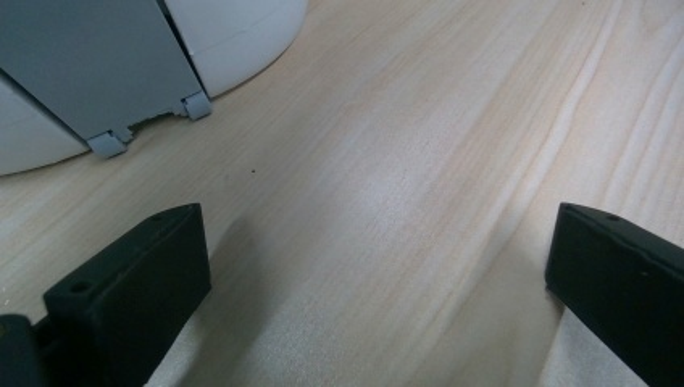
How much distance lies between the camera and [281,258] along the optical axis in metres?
0.102

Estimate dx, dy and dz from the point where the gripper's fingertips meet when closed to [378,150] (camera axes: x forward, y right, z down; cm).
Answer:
(0.5, 0.3, -2.2)

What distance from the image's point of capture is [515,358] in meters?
0.090

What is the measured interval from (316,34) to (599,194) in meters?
0.119

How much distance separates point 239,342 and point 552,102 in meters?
0.133

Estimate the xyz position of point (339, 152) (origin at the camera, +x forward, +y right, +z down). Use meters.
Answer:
(0.119, -0.001, -0.014)

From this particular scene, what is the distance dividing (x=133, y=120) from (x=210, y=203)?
3.6cm

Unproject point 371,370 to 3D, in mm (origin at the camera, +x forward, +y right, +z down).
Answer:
(89, 7, 45)

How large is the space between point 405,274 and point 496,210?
3.6cm

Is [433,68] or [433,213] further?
[433,68]

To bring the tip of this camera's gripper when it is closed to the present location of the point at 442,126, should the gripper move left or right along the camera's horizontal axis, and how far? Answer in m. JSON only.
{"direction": "right", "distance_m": 0.026}

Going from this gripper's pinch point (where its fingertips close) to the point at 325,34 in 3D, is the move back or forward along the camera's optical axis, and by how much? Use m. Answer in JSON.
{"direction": "forward", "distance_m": 0.031}

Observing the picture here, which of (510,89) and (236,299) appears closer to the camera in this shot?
(236,299)

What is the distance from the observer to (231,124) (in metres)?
0.124

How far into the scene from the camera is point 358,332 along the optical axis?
9.3 centimetres

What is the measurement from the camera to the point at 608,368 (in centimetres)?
8.7

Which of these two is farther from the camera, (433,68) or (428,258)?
(433,68)

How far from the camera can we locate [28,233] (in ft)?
0.343

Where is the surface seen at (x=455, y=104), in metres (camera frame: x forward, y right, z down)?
(0.128, 0.042, -0.033)

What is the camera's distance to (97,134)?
0.106 metres

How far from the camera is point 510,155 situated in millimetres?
118

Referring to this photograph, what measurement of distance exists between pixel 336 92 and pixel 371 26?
0.039 meters

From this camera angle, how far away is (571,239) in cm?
7.5

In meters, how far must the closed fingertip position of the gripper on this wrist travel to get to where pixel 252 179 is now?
0.041

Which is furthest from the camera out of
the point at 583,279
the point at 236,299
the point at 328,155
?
the point at 328,155

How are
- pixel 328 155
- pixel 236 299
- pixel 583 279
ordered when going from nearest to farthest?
pixel 583 279
pixel 236 299
pixel 328 155

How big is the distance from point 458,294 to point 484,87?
0.259ft
